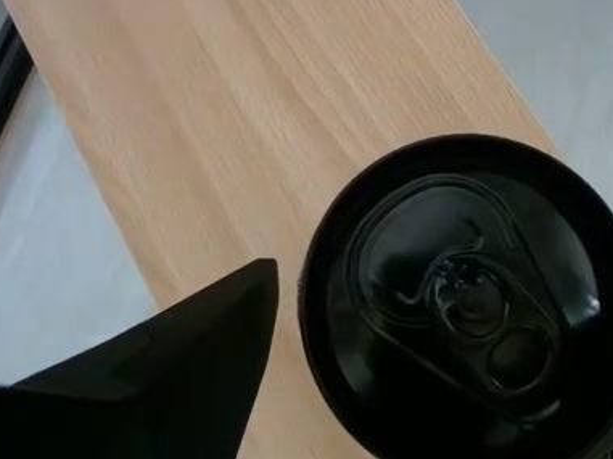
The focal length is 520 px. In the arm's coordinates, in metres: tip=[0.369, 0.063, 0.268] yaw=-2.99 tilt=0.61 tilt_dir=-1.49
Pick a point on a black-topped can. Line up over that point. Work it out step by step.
Black-topped can: pixel (472, 295)
Spot straight below the gripper: (427, 280)
Gap right in the image ≈ 0.004 m
Gap up in the image ≈ -0.004 m
Image right, in the arm's axes = (cos(yaw), sin(yaw)) = (cos(-2.99), sin(-2.99)) = (-0.989, -0.151)
Image up, in the arm's axes = (-sin(yaw), cos(yaw)) = (0.151, -0.989)
Move = gap right × image right + gap up × image up = 0.004 × (-0.989, -0.151) + (-0.004) × (0.151, -0.989) = (-0.005, 0.003) m
Goal = tip + move = (0.369, 0.063) + (-0.005, 0.003) = (0.364, 0.066) m
Length of the move = √((-0.005)² + 0.003²) = 0.006 m
Lined up already (within 0.02 m)? 0.006 < 0.02, so yes
